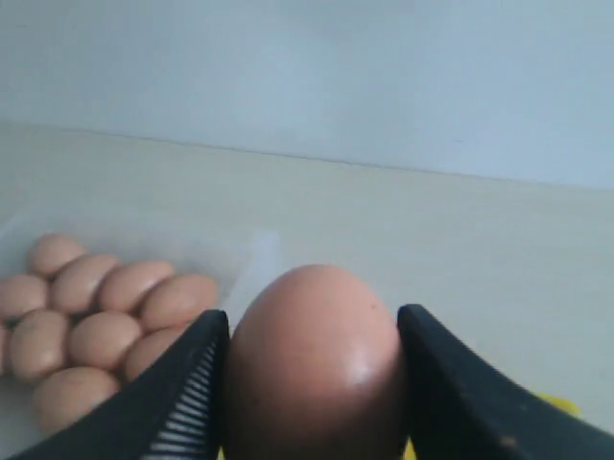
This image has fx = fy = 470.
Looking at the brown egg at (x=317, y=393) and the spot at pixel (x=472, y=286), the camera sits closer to the brown egg at (x=317, y=393).
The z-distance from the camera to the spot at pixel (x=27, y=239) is 48 cm.
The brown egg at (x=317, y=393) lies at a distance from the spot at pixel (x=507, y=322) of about 32 cm.
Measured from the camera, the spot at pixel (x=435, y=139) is 49 cm away.
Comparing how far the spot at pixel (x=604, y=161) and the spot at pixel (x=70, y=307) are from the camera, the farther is the spot at pixel (x=604, y=161).
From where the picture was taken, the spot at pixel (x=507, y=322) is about 37 cm away.
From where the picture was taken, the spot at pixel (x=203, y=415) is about 9 cm away.
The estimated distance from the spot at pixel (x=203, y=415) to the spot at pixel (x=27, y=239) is 46 cm.
